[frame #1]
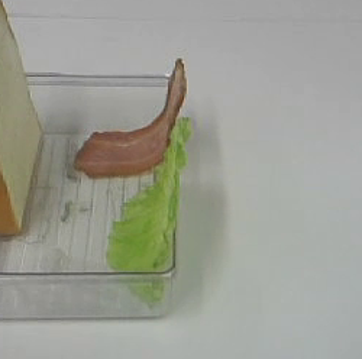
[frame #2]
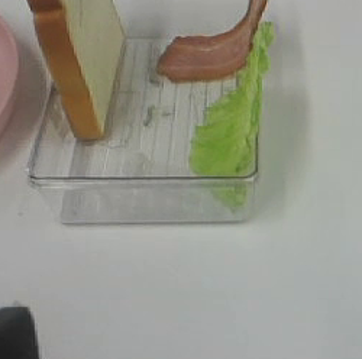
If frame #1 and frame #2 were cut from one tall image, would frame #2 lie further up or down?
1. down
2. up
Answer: 1
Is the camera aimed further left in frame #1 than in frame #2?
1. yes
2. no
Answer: 2
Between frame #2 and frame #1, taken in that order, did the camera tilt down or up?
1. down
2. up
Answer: 2
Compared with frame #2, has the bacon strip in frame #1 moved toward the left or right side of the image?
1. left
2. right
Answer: 1
